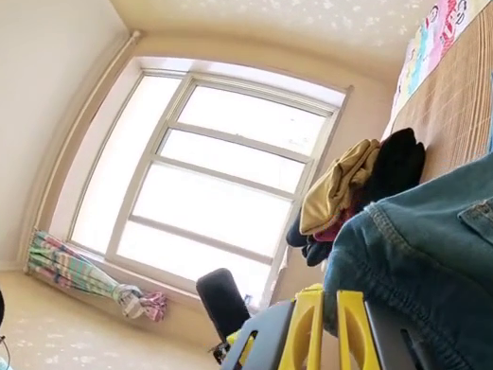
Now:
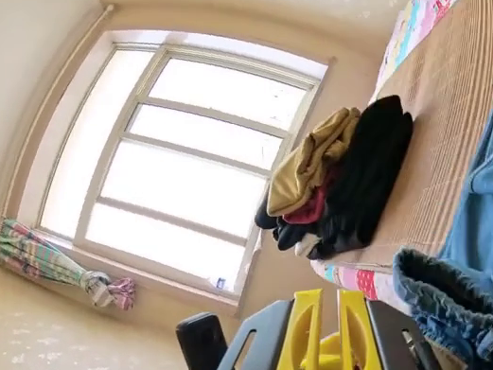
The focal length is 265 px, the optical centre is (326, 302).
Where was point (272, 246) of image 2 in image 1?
[299, 263]
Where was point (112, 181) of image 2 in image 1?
[143, 200]
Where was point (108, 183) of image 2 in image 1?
[140, 202]
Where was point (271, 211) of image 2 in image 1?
[303, 230]
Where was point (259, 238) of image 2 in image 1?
[285, 257]
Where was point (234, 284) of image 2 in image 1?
[260, 300]
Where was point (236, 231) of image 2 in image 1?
[262, 250]
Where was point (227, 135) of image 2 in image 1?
[253, 160]
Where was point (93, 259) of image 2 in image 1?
[125, 273]
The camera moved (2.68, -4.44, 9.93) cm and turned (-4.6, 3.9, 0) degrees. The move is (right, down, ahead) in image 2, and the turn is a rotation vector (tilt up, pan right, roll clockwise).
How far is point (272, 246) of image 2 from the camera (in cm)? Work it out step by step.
Match in image 1: (299, 263)
Lens distortion: small
Corrected for the turn = (299, 263) rotated by (4.6, -3.9, 0) degrees = (280, 240)
Shift in x = 280 − 272 = 8 px, too small to triangulate
Depth by eye ≈ 166.3 cm
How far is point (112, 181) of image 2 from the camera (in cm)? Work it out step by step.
Match in image 1: (143, 200)
Lens distortion: too large to triangulate
Depth by eye ≈ 160.0 cm
